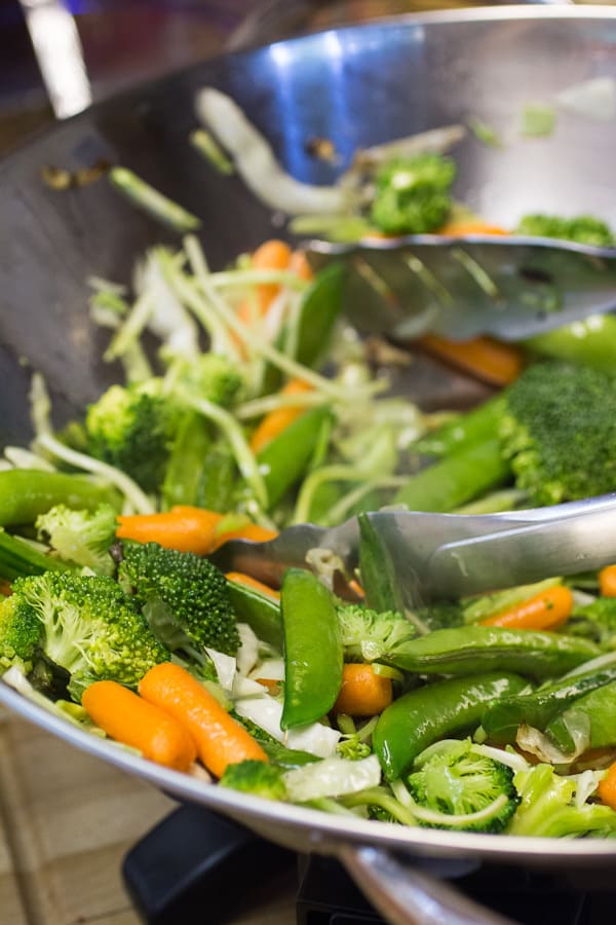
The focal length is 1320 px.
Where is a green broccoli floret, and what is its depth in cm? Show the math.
Pixel: (86, 627)
Edge pixels: (14, 582), (152, 666)
Span in pixels = sqrt((152 - 14)^2 + (666 - 582)^2) = 162 px
Actual span: about 5.0 cm
Distance = focal length * actual span / span in pixels = 1320 * 5.0 / 162 = 40.7 cm
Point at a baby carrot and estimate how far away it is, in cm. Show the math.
Pixel: (199, 717)
Edge pixels: (150, 669), (266, 761)
Span in pixels = sqrt((266 - 150)^2 + (761 - 669)^2) = 148 px
Actual span: about 4.4 cm
Distance = focal length * actual span / span in pixels = 1320 * 4.4 / 148 = 39.2 cm
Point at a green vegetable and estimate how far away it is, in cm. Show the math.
Pixel: (490, 653)
Edge pixels: (381, 657), (599, 651)
Span in pixels = sqrt((599 - 381)^2 + (657 - 651)^2) = 218 px
Actual span: about 7.2 cm
Distance = focal length * actual span / span in pixels = 1320 * 7.2 / 218 = 43.6 cm
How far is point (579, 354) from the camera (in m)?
0.618
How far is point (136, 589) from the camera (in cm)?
43.7
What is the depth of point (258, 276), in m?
0.622
